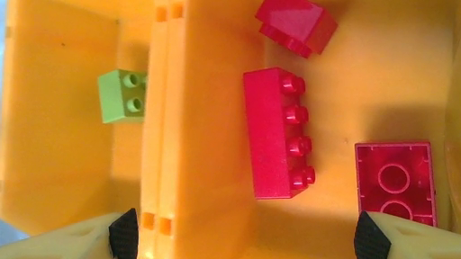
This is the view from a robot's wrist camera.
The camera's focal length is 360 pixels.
- In 3D, how far are the fingertips from the red lego near 280,147?
- Close to 8.0 centimetres.
- Test item: indicate whether the green lego near 122,86 is located left or right of the gripper.
- Left for the green lego near 122,86.
- Tool tip moves 23 centimetres along its heading. Still short of the green lego near 122,86 afterwards? (Y/N)
- N.
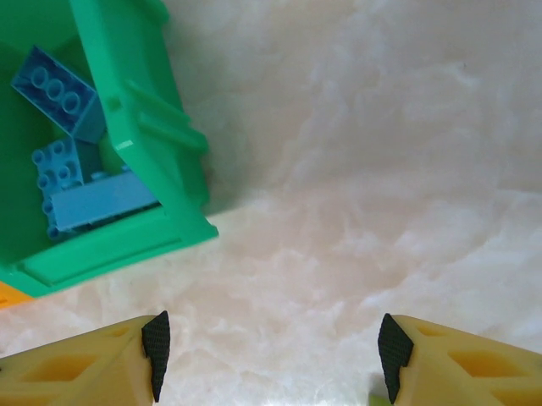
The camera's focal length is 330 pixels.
- In 3D, how far are the fingertips from the green container near 107,40?
- Close to 12.6 centimetres.
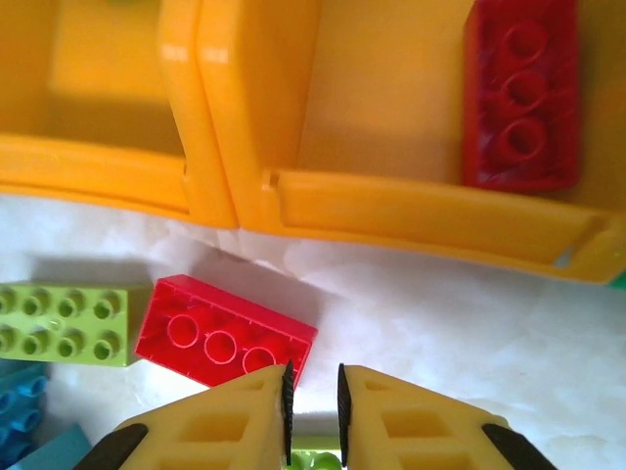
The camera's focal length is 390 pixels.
- In 3D, how far are the fingertips from the red lego near 209,335?
- Close to 6.8 centimetres.
